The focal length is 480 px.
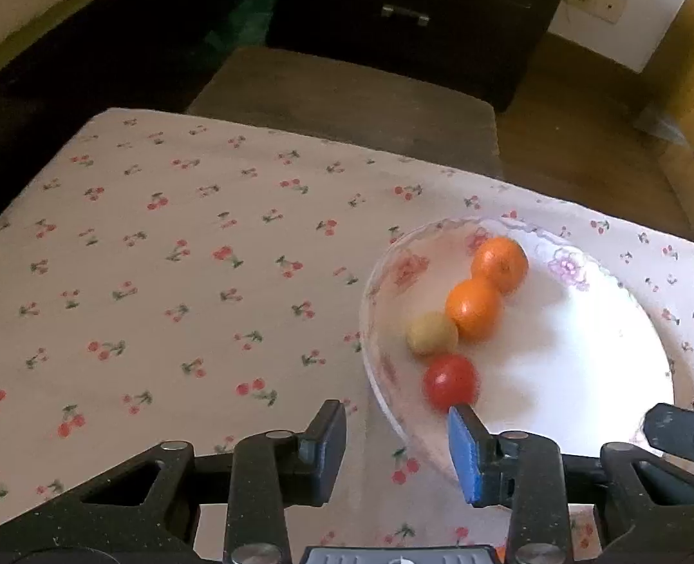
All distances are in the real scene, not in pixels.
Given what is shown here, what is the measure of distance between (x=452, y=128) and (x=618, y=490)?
1.329 feet

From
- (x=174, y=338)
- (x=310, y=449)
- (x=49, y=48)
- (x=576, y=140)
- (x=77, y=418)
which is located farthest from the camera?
(x=576, y=140)

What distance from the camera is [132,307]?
244 mm

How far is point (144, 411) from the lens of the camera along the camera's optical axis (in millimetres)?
210

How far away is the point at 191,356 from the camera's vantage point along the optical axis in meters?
0.234

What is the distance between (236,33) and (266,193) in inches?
24.69

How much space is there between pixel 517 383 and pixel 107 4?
47.2 cm

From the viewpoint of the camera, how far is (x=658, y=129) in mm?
1074

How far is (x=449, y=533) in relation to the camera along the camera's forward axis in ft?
0.655

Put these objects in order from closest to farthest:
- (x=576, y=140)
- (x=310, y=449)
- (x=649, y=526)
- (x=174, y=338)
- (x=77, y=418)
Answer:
(x=649, y=526)
(x=310, y=449)
(x=77, y=418)
(x=174, y=338)
(x=576, y=140)

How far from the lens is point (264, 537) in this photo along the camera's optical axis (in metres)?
0.066

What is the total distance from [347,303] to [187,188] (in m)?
0.138

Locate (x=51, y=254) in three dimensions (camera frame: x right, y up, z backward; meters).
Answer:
(-0.180, 0.018, -0.252)

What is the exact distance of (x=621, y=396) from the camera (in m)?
0.247

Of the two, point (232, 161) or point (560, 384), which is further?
point (232, 161)

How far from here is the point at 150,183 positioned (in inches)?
12.10

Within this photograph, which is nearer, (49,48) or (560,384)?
(560,384)

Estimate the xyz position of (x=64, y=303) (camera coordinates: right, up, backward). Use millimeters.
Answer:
(-157, -10, -235)

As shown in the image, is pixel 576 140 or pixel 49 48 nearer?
pixel 49 48

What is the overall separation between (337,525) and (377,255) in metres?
0.167

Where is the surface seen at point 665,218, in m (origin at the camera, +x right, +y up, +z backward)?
(0.718, 0.153, -0.916)

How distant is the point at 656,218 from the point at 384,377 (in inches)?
38.59

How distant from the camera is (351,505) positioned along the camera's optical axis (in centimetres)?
20.2
